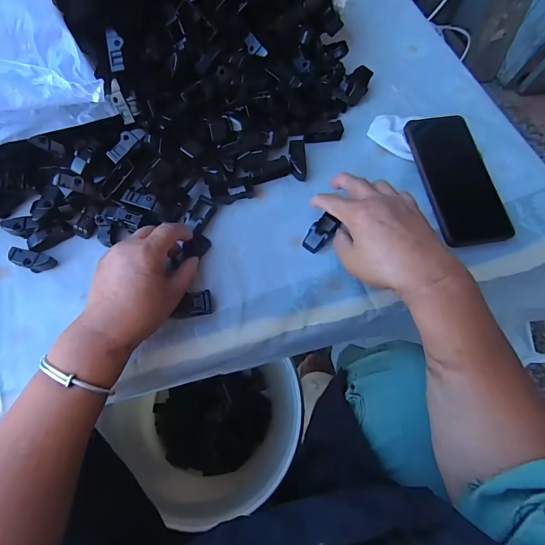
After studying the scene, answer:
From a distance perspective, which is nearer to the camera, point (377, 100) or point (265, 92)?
point (265, 92)

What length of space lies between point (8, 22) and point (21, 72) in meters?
0.049

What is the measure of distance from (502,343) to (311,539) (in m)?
0.204

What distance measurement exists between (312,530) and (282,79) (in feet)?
1.435

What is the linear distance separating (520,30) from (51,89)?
1.352 metres

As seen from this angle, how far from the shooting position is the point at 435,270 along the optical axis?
0.284 metres

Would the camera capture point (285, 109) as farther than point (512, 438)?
Yes

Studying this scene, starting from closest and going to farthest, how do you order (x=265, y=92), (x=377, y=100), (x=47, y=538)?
(x=47, y=538) → (x=265, y=92) → (x=377, y=100)

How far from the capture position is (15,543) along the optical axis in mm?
219

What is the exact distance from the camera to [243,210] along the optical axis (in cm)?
39.1

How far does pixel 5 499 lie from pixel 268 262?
270 millimetres

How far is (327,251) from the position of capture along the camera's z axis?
15.07 inches

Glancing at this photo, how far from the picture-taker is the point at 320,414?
0.498 m

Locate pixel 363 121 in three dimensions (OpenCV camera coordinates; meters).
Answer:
(0.121, -0.205, 0.452)

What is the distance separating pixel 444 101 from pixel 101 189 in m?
0.463

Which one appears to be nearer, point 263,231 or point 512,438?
point 512,438

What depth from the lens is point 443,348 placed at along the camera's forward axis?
0.967ft

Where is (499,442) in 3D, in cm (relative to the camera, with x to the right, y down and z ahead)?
(16.9, 12.4, 29.5)

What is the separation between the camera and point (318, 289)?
364mm

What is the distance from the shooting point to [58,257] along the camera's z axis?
0.349m

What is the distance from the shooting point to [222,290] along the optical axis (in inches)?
13.87

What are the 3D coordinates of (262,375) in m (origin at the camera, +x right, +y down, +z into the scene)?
(-0.027, 0.222, 0.797)

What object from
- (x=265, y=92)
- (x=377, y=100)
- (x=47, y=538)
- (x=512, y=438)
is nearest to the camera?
(x=47, y=538)
